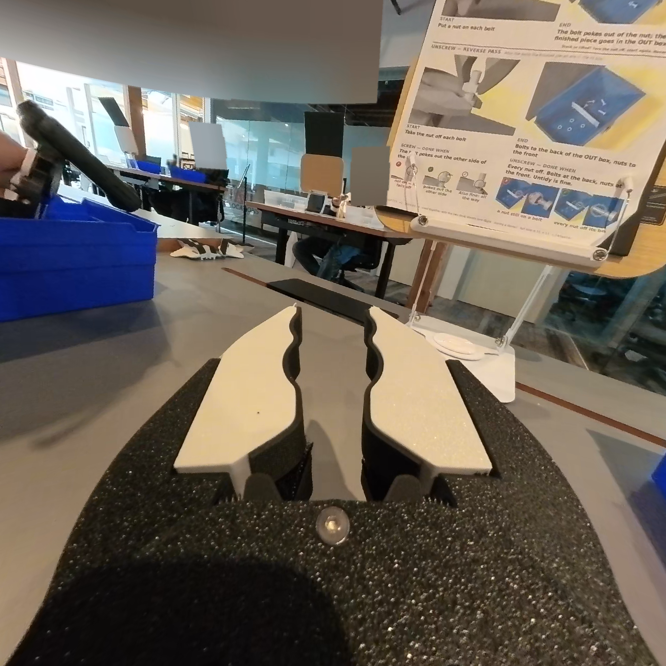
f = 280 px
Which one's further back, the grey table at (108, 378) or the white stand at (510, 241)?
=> white stand
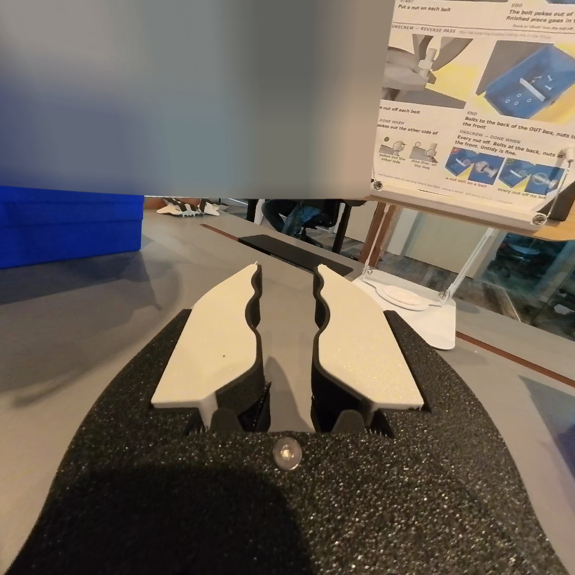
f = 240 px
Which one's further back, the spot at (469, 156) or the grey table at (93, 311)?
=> spot at (469, 156)
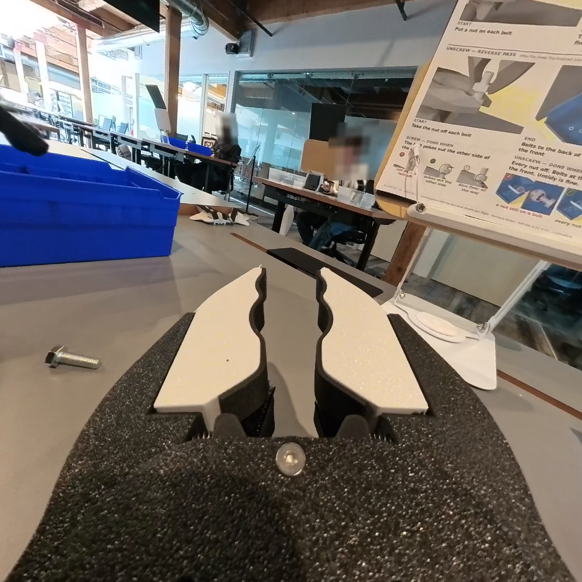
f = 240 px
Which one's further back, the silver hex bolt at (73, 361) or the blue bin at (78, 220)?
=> blue bin
